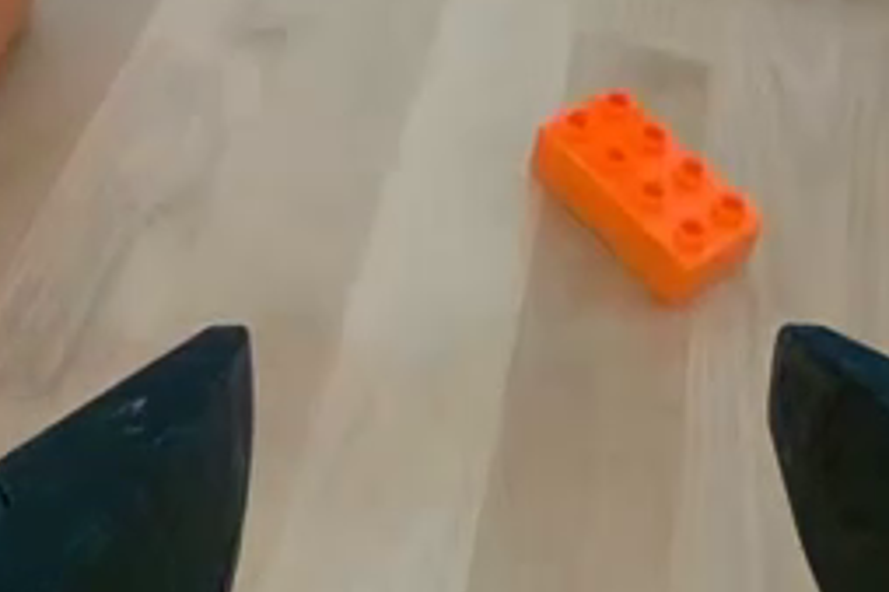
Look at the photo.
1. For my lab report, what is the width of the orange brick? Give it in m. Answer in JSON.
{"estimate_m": 0.037}
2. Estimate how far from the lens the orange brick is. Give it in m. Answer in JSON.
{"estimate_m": 0.324}
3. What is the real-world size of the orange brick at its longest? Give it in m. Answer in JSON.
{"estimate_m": 0.069}
